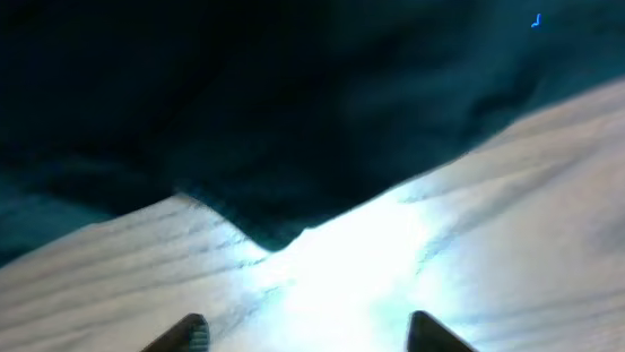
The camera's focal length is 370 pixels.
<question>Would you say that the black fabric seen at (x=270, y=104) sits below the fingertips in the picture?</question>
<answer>No.</answer>
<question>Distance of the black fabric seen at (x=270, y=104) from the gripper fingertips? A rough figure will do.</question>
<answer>Approximately 6 centimetres.</answer>
